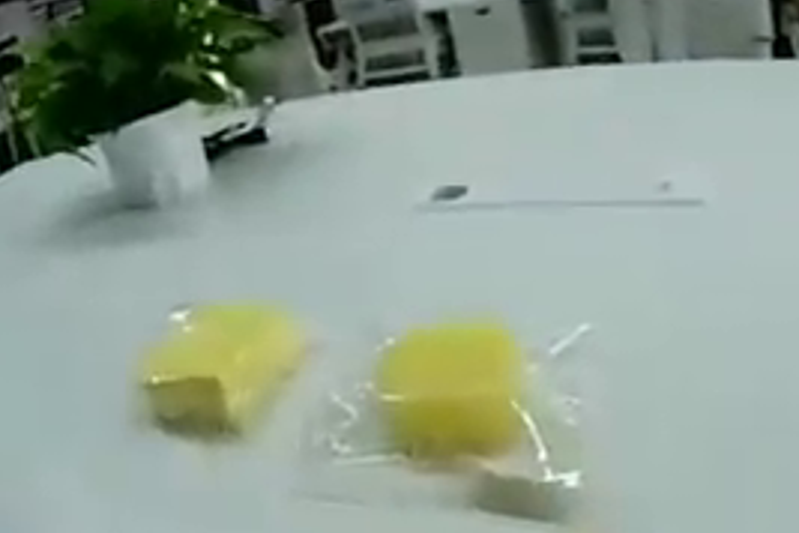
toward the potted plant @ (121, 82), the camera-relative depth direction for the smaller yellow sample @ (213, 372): farther
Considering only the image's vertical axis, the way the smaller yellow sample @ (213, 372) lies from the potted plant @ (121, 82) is down.
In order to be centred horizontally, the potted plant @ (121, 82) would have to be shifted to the right.
